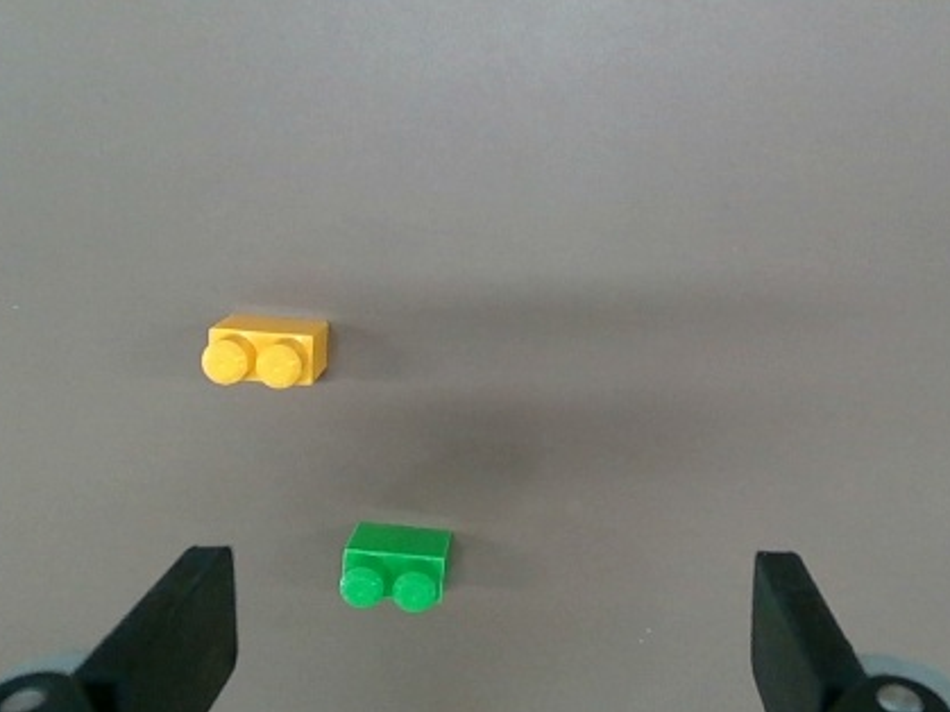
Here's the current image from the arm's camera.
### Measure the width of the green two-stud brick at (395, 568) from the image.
64 millimetres.

